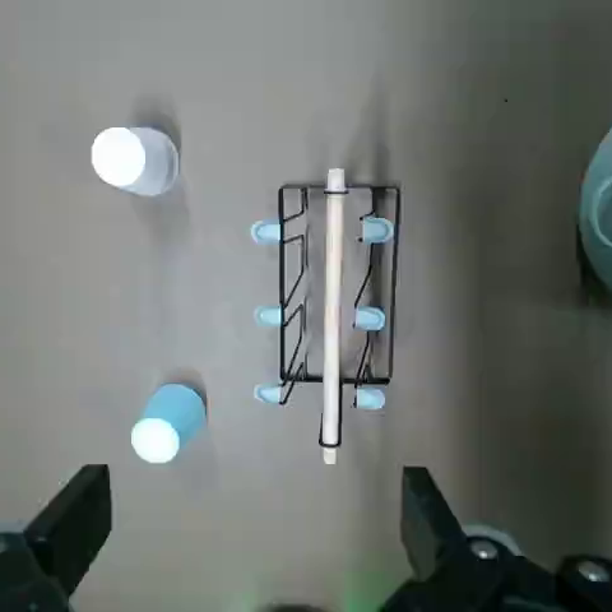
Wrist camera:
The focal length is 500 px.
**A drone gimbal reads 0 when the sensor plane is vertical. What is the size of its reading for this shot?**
78°

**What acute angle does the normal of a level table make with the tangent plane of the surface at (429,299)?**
90°

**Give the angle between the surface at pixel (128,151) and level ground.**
4°

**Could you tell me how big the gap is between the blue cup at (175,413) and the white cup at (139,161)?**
23 cm

